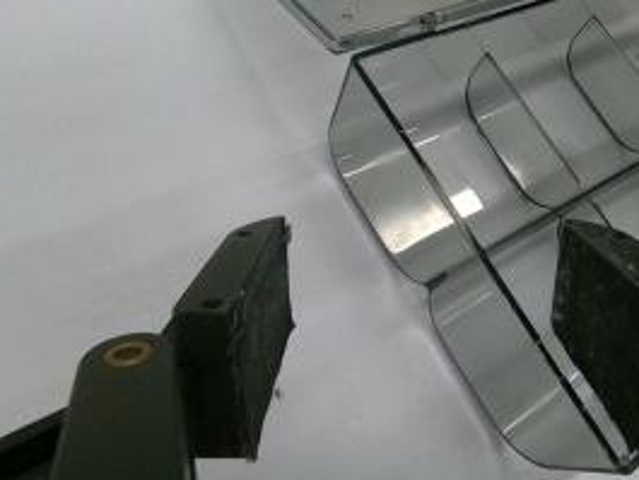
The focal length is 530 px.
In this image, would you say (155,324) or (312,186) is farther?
(312,186)

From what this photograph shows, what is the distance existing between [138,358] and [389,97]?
0.426ft

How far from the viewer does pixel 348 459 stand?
143 mm

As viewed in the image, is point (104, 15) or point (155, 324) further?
point (104, 15)

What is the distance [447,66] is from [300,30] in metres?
0.058

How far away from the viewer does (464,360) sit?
0.498 ft

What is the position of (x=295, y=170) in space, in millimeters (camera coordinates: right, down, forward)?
(-7, -23, 174)

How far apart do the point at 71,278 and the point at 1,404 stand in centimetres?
3.5

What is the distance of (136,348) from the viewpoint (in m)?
0.071

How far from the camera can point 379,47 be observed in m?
0.142

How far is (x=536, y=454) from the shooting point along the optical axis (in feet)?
0.449

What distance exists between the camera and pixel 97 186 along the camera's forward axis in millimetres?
160

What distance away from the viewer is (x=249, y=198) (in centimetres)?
16.7

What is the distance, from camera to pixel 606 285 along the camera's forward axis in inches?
3.12

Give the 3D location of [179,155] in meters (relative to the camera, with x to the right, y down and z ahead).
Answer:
(-0.043, -0.026, 0.169)

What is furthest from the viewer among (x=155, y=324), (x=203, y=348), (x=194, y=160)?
(x=194, y=160)

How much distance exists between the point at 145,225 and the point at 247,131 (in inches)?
1.78

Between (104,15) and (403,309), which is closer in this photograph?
(403,309)

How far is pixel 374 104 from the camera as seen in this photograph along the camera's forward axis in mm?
137

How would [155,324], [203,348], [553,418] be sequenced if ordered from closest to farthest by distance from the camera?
[203,348] → [553,418] → [155,324]

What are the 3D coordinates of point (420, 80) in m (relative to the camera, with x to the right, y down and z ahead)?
(0.034, -0.053, 0.173)

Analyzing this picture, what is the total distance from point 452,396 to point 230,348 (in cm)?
10.3

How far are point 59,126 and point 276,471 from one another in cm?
11.9
